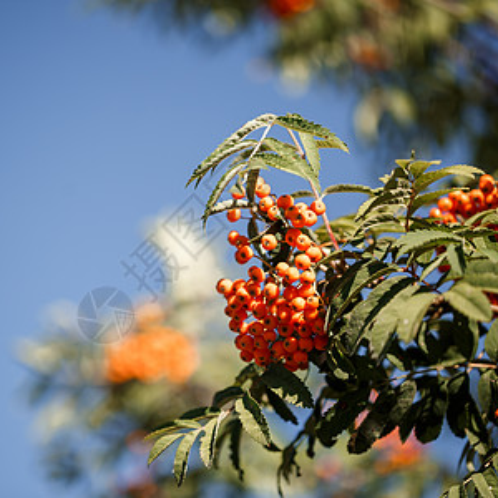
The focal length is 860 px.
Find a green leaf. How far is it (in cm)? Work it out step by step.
Position in the image: (231, 146)
Opposite edges: (188, 181), (274, 115)
Size in the image = sqrt((274 - 188)**2 + (181 - 115)**2) = 108 px
True size ~ 6.0 cm
Depth = focal length * true size / size in the image = 860 * 6.0 / 108 = 47.8 cm
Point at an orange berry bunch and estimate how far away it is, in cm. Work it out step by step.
Position in the image: (276, 284)
Opposite edges: (269, 186), (276, 361)
Size in the image = sqrt((276 - 269)**2 + (361 - 186)**2) = 175 px
True size ~ 9.7 cm
Depth = focal length * true size / size in the image = 860 * 9.7 / 175 = 47.7 cm
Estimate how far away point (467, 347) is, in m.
0.482
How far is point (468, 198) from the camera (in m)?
0.524
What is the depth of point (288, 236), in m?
0.479
